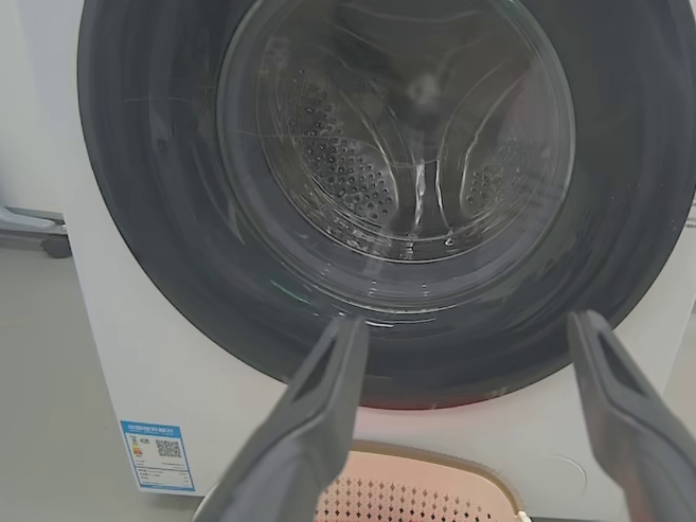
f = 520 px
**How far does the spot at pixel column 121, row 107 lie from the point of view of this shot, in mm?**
It's 425 mm away.

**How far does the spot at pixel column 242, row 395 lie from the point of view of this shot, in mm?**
It's 558 mm away.

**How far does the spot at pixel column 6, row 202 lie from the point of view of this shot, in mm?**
It's 1241 mm away.

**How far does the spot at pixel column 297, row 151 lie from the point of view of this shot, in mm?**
It's 480 mm away.

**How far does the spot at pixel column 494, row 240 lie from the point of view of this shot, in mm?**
It's 447 mm away.

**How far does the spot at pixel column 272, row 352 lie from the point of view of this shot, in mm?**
It's 499 mm away.

